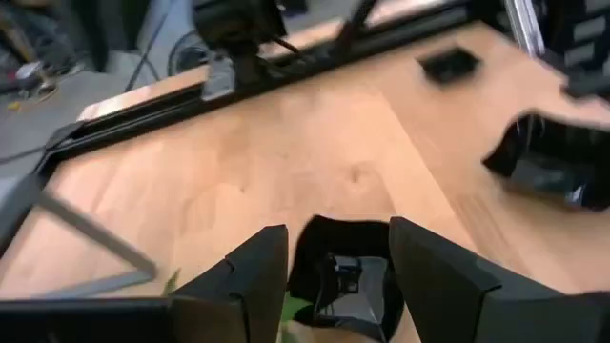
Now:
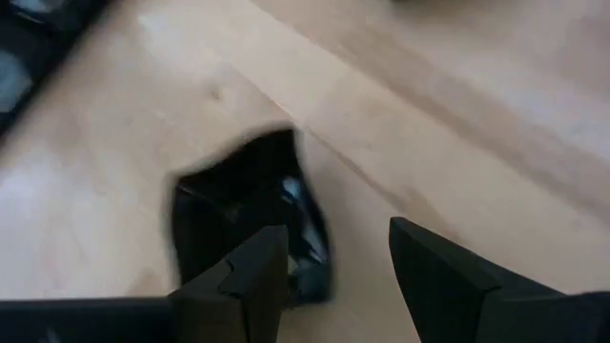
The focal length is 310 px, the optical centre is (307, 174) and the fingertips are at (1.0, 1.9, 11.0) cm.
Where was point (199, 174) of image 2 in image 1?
[327, 219]
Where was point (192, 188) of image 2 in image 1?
[318, 226]
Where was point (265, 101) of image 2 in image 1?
[388, 203]
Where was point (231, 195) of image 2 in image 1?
[342, 250]
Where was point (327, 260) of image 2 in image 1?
[383, 328]
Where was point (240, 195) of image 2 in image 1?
[347, 252]
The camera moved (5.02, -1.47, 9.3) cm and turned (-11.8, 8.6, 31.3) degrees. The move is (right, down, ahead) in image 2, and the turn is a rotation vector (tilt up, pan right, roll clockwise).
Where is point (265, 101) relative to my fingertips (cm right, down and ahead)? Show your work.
Match in image 1: (388, 203)
Lens distortion: small
Corrected for the turn = (388, 203) rotated by (11.8, -8.6, -31.3) degrees = (329, 109)
Disparity in x = 329 − 265 = 64 px
Pixels from centre = 329 − 307 = 22 px
Depth = (focal length × move right − pixels from centre × move ahead) ÷ disparity = (310 × 5.02 − 22 × 9.3) ÷ 64 = (1556.2 − 204.6) ÷ 64 = 1351.6 ÷ 64 = 21.1 cm
Right of the camera = (x − centre x) × depth ÷ focal length = (265 − 307) × 21.1 ÷ 310 = -2.9 cm
Down from the camera = (y − centre y) × depth ÷ focal length = (101 − 174) × 21.1 ÷ 310 = -5.0 cm
Offset = (right, down, depth) − fingertips = (-2.9, -5.0, 21.1) − (1.0, 1.9, 11.0) = (-3.9, -6.9, 10.1) cm
Would the fingertips close on that exact spot? no
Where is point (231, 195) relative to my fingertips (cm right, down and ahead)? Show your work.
Match in image 1: (342, 250)
Lens distortion: small
Corrected for the turn = (342, 250) rotated by (11.8, -8.6, -31.3) degrees = (314, 171)
Disparity in x = 314 − 231 = 83 px
Pixels from centre = 314 − 307 = 7 px
Depth = (focal length × move right − pixels from centre × move ahead) ÷ disparity = (310 × 5.02 − 7 × 9.3) ÷ 83 = (1556.2 − 65.1) ÷ 83 = 1491.1 ÷ 83 = 18.0 cm
Right of the camera = (x − centre x) × depth ÷ focal length = (231 − 307) × 18.0 ÷ 310 = -4.4 cm
Down from the camera = (y − centre y) × depth ÷ focal length = (195 − 174) × 18.0 ÷ 310 = 1.2 cm
Offset = (right, down, depth) − fingertips = (-4.4, 1.2, 18.0) − (1.0, 1.9, 11.0) = (-5.4, -0.7, 7.0) cm
Would the fingertips close on that exact spot? no
